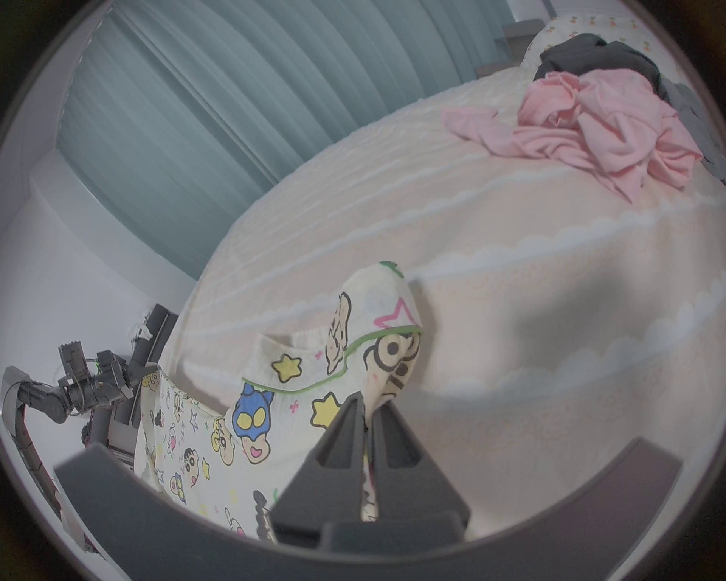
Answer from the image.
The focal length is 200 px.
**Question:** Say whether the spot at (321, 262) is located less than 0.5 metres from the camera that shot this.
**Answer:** Yes

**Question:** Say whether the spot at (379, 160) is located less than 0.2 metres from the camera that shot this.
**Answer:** No

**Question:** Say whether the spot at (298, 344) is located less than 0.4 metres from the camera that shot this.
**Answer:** Yes

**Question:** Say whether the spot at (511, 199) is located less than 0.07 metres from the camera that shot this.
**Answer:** No

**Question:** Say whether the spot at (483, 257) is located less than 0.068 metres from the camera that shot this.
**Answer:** No

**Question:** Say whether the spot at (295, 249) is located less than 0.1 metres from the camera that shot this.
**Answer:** No

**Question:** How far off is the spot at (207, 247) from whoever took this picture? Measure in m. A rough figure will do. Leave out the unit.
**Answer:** 1.47

